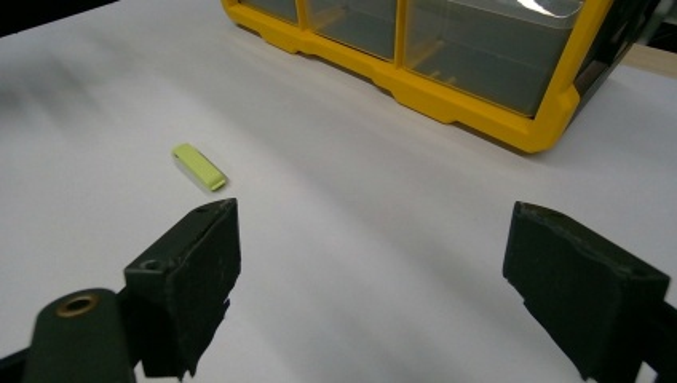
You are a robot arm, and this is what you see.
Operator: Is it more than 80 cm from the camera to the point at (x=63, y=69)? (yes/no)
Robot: No
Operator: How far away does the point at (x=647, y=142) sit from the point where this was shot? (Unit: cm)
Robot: 25.4 cm
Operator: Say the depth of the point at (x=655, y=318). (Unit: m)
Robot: 0.063 m
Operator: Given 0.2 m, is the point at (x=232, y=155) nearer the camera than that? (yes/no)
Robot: No
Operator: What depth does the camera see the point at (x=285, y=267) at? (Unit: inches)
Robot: 8.3 in
